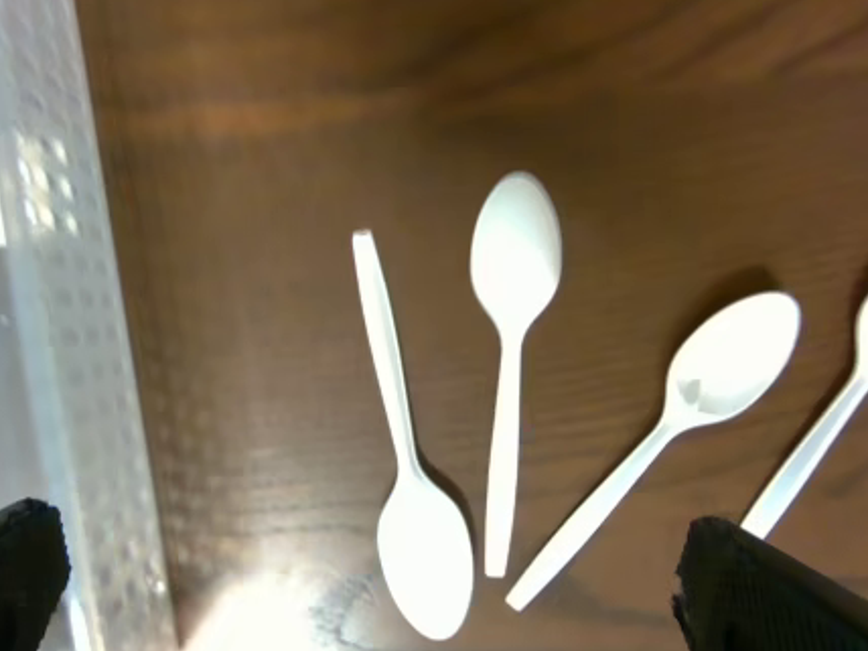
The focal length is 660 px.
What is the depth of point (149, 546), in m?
0.279
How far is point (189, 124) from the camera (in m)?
0.282
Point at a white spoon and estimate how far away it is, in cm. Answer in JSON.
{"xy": [424, 546], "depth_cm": 27.8}
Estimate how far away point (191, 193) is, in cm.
28.2
